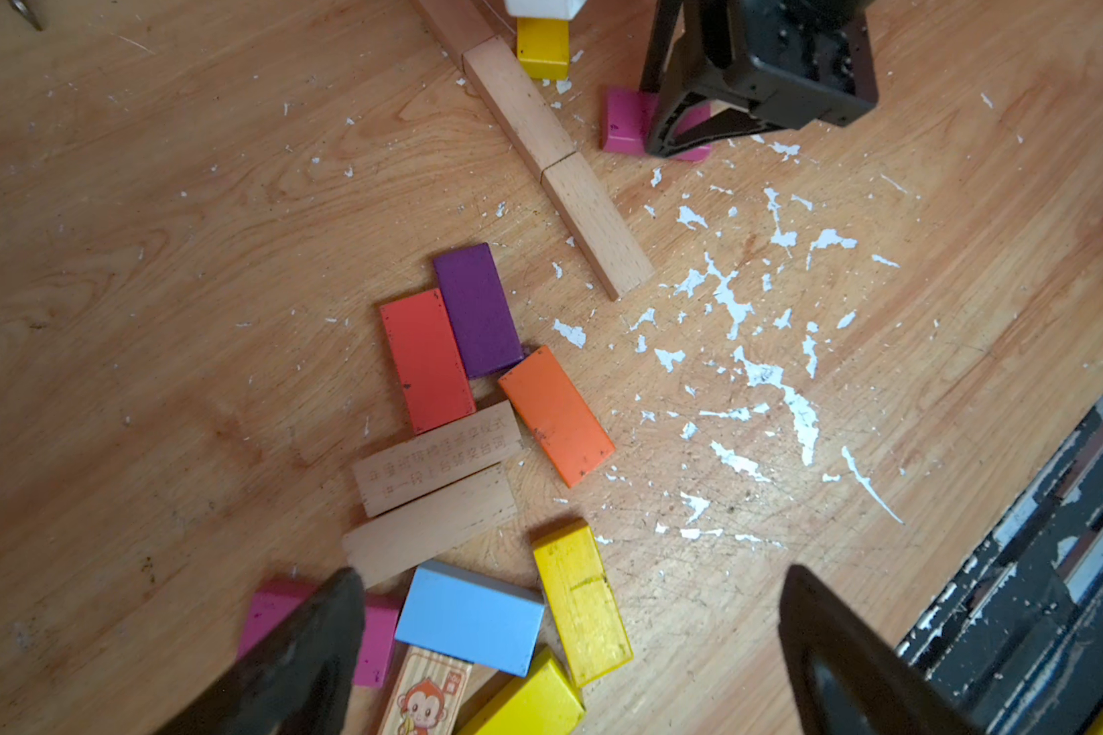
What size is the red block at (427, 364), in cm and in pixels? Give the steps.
True size ≈ 6.0 cm
Edge pixels: (407, 297), (445, 422)
Size in pixels = √((445 − 407)² + (422 − 297)²) = 131 px
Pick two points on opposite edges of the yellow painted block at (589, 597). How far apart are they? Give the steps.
True size ≈ 2.9 cm
Edge pixels: (550, 610), (612, 591)
Size in pixels = √((612 − 550)² + (610 − 591)²) = 65 px
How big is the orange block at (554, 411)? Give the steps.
True size ≈ 6.0 cm
Edge pixels: (521, 363), (593, 469)
Size in pixels = √((593 − 521)² + (469 − 363)²) = 128 px
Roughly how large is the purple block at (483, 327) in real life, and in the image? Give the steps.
True size ≈ 6.2 cm
Edge pixels: (458, 250), (498, 372)
Size in pixels = √((498 − 458)² + (372 − 250)²) = 128 px
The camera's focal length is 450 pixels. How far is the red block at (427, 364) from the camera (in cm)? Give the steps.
Depth = focal length × true size ÷ size in pixels = 450 × 6.0 ÷ 131 = 20.6 cm
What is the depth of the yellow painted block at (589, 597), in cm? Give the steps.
Depth = focal length × true size ÷ size in pixels = 450 × 2.9 ÷ 65 = 20.1 cm
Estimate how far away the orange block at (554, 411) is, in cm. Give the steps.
Depth = focal length × true size ÷ size in pixels = 450 × 6.0 ÷ 128 = 21.1 cm
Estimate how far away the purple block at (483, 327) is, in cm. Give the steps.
Depth = focal length × true size ÷ size in pixels = 450 × 6.2 ÷ 128 = 21.8 cm
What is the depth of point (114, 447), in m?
0.203
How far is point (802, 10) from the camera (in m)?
0.166
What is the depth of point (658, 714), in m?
0.216
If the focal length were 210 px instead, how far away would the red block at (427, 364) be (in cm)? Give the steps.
Depth = focal length × true size ÷ size in pixels = 210 × 6.0 ÷ 131 = 9.6 cm
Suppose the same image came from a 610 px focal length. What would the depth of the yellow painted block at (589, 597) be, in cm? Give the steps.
Depth = focal length × true size ÷ size in pixels = 610 × 2.9 ÷ 65 = 27.2 cm
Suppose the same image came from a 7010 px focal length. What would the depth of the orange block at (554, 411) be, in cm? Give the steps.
Depth = focal length × true size ÷ size in pixels = 7010 × 6.0 ÷ 128 = 328.6 cm
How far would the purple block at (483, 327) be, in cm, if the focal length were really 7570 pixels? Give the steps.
Depth = focal length × true size ÷ size in pixels = 7570 × 6.2 ÷ 128 = 366.7 cm
